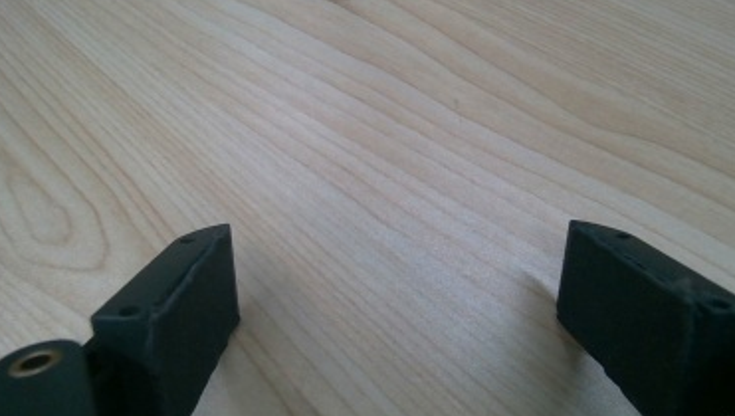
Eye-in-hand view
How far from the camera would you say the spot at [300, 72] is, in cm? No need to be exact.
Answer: 14 cm
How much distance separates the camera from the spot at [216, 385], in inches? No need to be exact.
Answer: 4 in
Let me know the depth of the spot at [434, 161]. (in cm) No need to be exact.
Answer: 13 cm
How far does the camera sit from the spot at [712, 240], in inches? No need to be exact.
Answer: 5 in
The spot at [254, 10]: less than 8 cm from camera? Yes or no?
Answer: no
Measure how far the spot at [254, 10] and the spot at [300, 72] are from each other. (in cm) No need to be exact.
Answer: 4 cm
